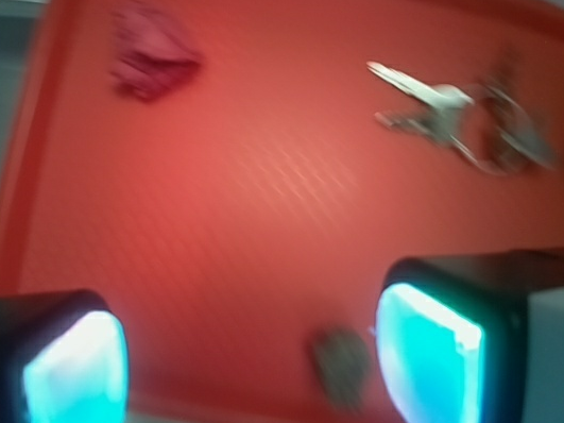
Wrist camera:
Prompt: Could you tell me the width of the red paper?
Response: 5.3 cm

